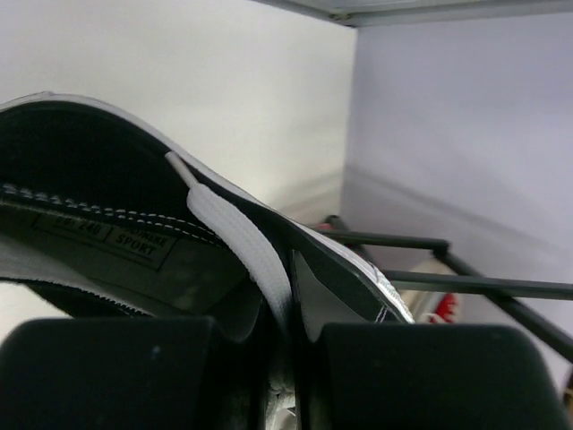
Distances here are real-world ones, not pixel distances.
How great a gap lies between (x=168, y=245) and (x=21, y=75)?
232 mm

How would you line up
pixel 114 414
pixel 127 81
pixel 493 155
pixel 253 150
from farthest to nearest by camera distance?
pixel 493 155 → pixel 253 150 → pixel 127 81 → pixel 114 414

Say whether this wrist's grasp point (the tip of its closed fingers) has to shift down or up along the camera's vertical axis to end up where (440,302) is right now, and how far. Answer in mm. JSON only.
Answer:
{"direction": "down", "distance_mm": 98}

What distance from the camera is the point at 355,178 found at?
0.710 meters

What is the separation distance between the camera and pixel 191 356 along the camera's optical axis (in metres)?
0.033

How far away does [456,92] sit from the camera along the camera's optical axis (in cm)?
55.5

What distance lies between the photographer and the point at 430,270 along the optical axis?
1.639 ft

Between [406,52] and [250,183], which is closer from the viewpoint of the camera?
[250,183]

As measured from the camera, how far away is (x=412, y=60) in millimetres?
580

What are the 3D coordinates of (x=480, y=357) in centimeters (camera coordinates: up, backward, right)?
(-1.3, -3.3, 1.8)

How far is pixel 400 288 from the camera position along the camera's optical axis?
1.281ft

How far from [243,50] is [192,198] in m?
0.384

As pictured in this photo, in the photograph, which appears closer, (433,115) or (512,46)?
(512,46)

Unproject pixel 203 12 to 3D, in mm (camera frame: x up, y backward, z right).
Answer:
(221, -378, -91)

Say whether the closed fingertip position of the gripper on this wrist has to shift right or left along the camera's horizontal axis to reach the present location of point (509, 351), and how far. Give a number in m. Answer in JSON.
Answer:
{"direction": "right", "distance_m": 0.024}

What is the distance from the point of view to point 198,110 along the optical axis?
402 millimetres

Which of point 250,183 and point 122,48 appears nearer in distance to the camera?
point 122,48

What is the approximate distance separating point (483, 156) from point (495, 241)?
0.474ft

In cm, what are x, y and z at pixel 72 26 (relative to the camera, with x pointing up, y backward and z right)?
(15.8, -28.9, -17.9)

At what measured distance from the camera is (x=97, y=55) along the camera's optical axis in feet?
1.012

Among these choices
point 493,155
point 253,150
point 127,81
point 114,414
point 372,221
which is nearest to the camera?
point 114,414

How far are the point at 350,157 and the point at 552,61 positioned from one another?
13.41 inches

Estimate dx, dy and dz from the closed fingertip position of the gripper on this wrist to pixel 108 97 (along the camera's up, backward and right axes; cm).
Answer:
(13.0, -17.5, -16.3)

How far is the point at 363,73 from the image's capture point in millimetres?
633

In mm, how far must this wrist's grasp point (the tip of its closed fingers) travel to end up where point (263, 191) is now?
378

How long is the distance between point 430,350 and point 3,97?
34.3 cm

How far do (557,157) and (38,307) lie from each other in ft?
2.187
